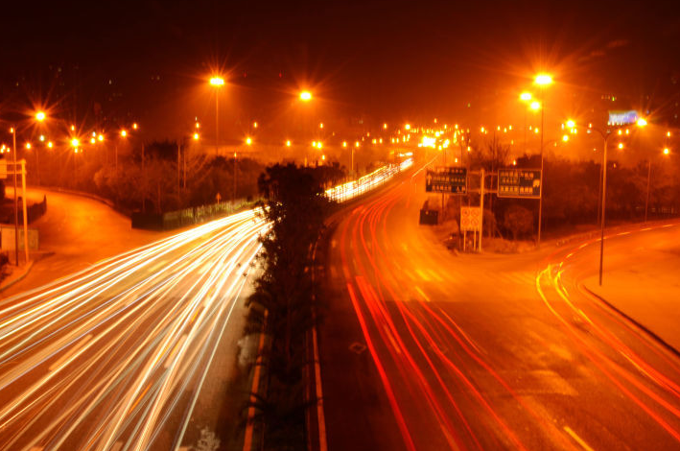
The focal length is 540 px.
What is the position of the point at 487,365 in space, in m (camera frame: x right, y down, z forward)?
(3.42, 3.23, 13.12)

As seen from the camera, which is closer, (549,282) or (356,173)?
(549,282)

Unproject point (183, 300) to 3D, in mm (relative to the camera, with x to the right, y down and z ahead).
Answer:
(-4997, 2382, 17215)

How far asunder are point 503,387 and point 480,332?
395 cm

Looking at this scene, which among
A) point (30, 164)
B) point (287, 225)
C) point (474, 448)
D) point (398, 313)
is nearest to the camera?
point (474, 448)

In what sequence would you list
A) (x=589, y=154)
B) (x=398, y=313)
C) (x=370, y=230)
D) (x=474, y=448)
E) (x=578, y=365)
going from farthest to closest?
1. (x=589, y=154)
2. (x=370, y=230)
3. (x=398, y=313)
4. (x=578, y=365)
5. (x=474, y=448)

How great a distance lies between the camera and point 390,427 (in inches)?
387

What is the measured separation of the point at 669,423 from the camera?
10.5 metres

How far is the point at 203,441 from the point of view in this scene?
8.81 metres

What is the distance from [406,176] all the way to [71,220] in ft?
165

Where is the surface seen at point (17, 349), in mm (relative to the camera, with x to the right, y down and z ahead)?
(-7671, 2946, 12697)

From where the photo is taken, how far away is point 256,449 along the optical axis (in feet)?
28.6

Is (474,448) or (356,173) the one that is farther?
(356,173)

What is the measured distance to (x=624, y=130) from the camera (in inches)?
2341

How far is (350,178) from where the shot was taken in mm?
62018

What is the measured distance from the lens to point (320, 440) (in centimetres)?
907

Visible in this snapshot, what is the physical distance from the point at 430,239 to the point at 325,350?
71.3 ft

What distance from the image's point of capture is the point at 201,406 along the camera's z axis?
10031mm

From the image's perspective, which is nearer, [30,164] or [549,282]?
[549,282]

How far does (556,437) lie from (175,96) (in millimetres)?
70795

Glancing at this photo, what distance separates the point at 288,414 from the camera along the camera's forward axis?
8.91m

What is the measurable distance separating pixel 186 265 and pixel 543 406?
15.9 metres

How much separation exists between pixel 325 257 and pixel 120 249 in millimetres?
10321
